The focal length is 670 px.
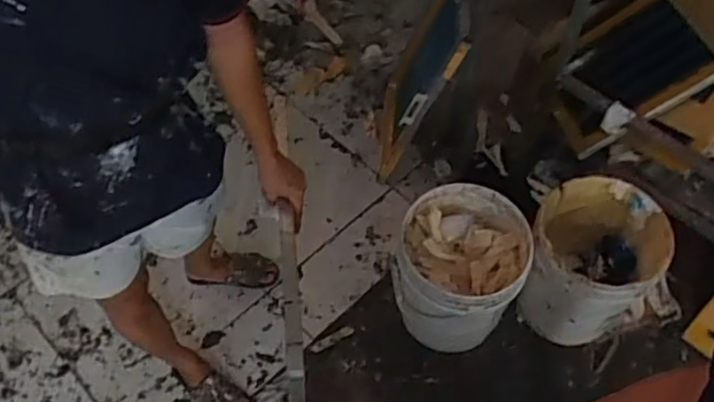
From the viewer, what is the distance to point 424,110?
1.723 m

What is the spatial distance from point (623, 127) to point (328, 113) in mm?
867

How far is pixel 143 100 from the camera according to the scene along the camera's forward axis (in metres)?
0.894

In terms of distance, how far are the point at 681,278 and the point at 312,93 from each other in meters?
1.194

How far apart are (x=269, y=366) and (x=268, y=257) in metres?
0.299

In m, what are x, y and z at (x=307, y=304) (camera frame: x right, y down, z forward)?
(-0.131, 0.275, 1.797)

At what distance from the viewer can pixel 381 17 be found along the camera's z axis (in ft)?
7.813

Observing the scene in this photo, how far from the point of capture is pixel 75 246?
980 mm

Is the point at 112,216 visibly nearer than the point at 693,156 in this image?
Yes

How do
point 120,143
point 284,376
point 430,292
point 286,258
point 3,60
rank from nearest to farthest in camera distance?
1. point 3,60
2. point 120,143
3. point 430,292
4. point 284,376
5. point 286,258

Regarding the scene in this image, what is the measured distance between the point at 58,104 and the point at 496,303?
0.985 m

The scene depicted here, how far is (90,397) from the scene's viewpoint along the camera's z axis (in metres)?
1.653

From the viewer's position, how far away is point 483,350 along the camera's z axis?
68.58 inches

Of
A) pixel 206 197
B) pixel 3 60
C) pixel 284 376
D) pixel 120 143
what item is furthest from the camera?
pixel 284 376

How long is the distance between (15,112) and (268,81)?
4.408ft

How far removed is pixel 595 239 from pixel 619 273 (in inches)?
3.89

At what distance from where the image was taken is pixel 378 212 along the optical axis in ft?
6.361

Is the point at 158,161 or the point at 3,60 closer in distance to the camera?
the point at 3,60

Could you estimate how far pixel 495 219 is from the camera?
159.5 centimetres

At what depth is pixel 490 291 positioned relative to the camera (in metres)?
1.515

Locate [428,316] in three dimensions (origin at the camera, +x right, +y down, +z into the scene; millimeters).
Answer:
(163, 265, 1544)

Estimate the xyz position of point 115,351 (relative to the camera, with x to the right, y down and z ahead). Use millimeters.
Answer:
(-615, 385, 1716)

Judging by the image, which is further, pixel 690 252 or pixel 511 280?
pixel 690 252
